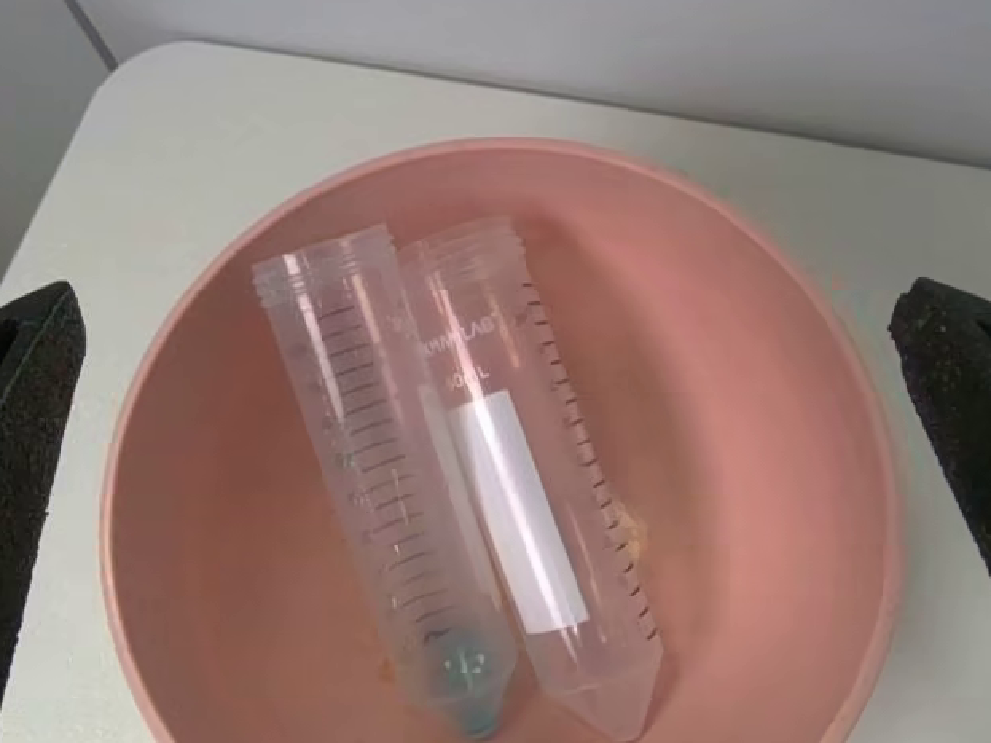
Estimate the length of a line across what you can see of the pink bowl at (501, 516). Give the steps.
Physical span ~ 14.7 cm
Edge pixels: (103, 521), (895, 512)
Span in the image = sqrt((895 - 103)**2 + (521 - 512)**2) = 792 px
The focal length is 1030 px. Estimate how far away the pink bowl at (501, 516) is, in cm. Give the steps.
Distance = focal length * physical span / span in the image = 1030 * 14.7 / 792 = 19.1 cm
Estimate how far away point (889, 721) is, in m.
0.235
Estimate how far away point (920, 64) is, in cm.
25.7
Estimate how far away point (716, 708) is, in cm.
20.3
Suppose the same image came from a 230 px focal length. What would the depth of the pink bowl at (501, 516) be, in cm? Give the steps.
Distance = focal length * physical span / span in the image = 230 * 14.7 / 792 = 4.3 cm
